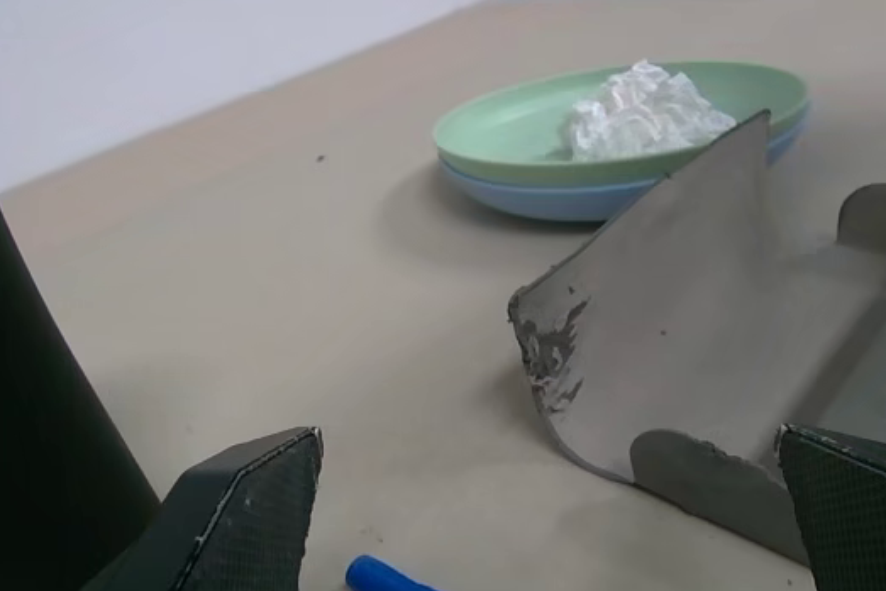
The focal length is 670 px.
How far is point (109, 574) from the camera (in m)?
0.061
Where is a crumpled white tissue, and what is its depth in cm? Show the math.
Pixel: (644, 104)
Edge pixels: (565, 119), (705, 99)
Size in pixels = √((705 − 565)² + (119 − 99)²) = 141 px
True size ≈ 6.5 cm
Depth = focal length × true size ÷ size in pixels = 670 × 6.5 ÷ 141 = 30.9 cm
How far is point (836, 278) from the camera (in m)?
0.215
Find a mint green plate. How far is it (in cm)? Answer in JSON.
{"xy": [517, 126], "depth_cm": 39.3}
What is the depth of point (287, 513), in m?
0.087
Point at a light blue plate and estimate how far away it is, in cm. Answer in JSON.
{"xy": [585, 193], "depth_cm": 27.1}
